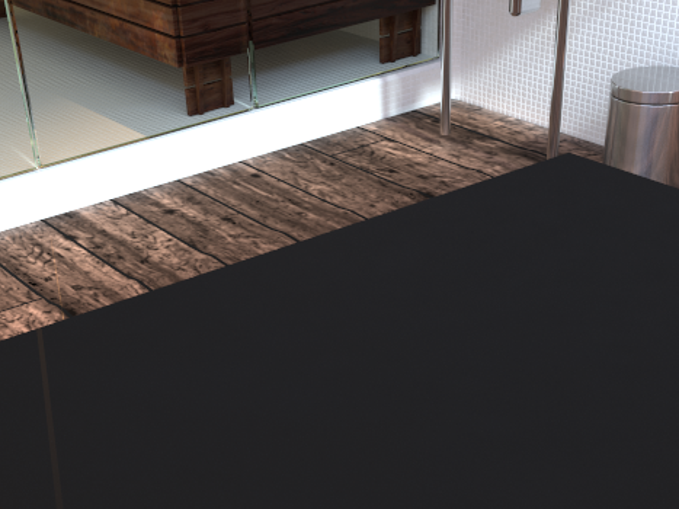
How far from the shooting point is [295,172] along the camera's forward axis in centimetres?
368

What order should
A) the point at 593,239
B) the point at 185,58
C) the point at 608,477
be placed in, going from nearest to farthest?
the point at 608,477
the point at 593,239
the point at 185,58

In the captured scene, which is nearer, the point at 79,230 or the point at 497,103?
the point at 79,230

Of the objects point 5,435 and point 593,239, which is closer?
point 5,435

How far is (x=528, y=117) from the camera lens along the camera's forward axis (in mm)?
3966

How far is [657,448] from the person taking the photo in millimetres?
934

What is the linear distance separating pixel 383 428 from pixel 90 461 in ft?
0.72

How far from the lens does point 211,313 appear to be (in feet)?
3.78

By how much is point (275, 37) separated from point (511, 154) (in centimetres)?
74

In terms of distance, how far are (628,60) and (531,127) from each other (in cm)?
41

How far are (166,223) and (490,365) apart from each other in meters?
2.41

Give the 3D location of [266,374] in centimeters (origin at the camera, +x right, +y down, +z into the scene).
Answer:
(-6, 10, 105)

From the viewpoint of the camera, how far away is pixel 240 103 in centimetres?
375

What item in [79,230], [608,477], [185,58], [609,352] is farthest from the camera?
[185,58]

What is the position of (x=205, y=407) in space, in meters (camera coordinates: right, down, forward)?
(-0.10, 0.12, 1.00)

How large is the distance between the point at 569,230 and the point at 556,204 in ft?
0.22

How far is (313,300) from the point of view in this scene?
1.17 m

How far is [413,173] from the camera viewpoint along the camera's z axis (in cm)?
363

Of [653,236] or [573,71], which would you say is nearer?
[653,236]

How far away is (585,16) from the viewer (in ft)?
12.1

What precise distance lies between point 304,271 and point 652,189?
1.26 feet

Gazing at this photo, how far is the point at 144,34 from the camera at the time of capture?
348 centimetres

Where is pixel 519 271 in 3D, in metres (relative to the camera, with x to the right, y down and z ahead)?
(0.16, 0.02, 1.21)
